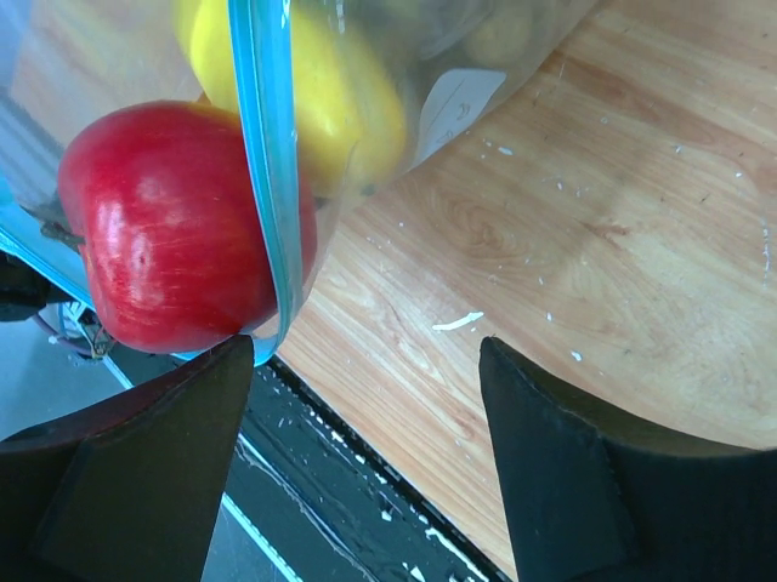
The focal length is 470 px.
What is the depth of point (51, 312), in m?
0.490
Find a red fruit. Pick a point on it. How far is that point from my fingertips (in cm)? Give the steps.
Where the fingertips would meet: pixel (364, 350), depth ≈ 14.9 cm
Red fruit: pixel (154, 184), depth ≈ 12.5 cm
Forward = object depth - fingertip depth = 12.5 - 14.9 = -2.4 cm
Right of the fingertips ≈ -5.5 cm
Down from the fingertips ≈ -4.7 cm
Distance = √(forward² + right² + down²) = √((-2.4)² + (-5.5)² + (-4.7)²) = 7.6 cm
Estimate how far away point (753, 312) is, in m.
0.227
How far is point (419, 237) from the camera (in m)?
0.304
